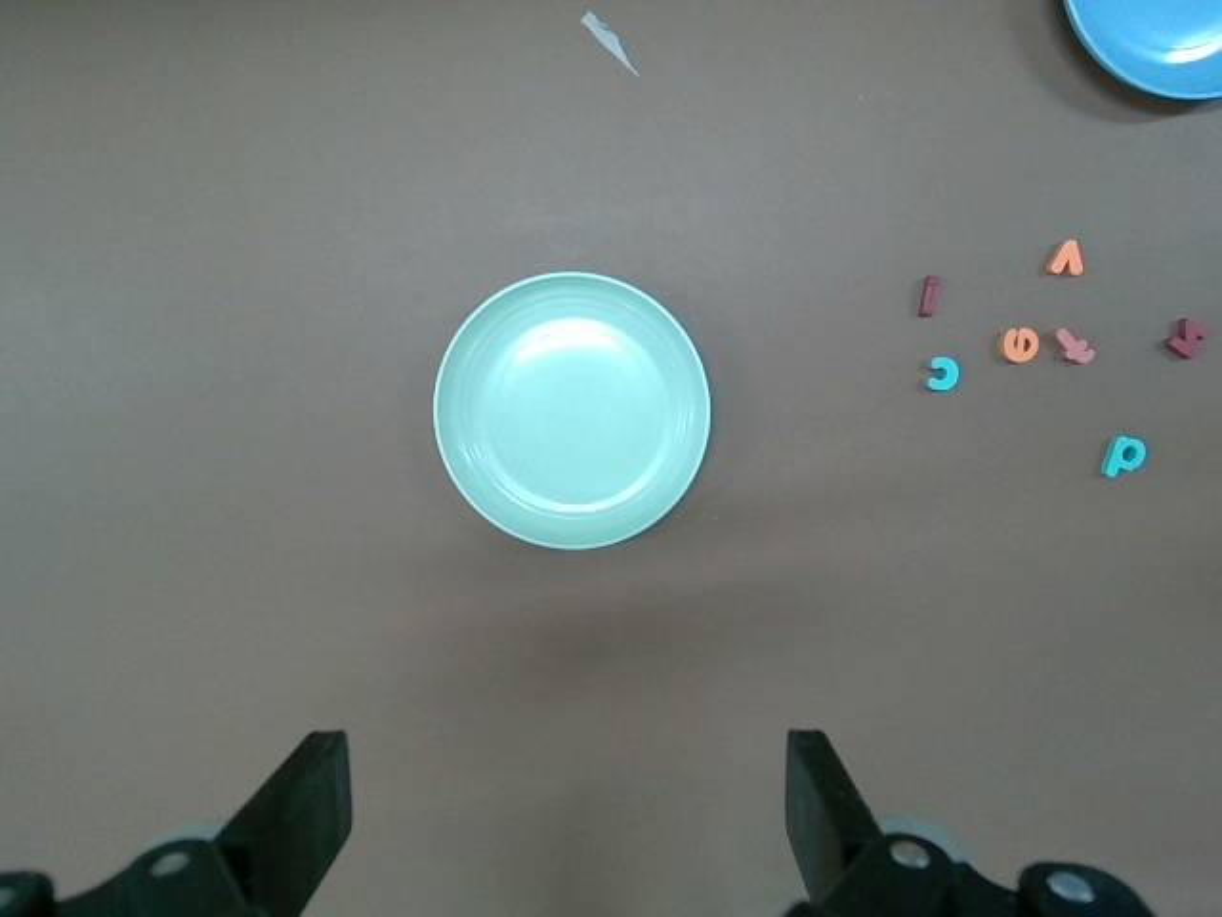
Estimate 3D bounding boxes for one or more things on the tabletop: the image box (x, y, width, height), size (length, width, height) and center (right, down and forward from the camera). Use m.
1. mint green plate: [433, 273, 277, 277]; [0.193, 0.193, 0.021]; [-0.028, -0.033, 0.543] m

